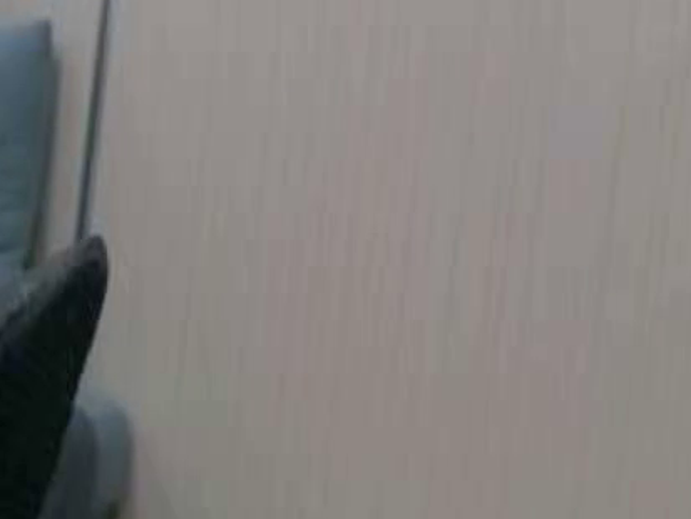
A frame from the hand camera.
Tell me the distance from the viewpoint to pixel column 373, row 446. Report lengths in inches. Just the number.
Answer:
41.7
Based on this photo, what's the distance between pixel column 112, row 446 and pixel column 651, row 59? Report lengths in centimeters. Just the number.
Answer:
81.2
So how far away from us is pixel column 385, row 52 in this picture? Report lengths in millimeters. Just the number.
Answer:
1044
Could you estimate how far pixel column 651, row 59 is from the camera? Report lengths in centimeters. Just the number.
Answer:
92.6
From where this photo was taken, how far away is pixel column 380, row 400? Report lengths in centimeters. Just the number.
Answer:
105.6
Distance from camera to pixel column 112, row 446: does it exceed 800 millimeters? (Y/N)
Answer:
Y
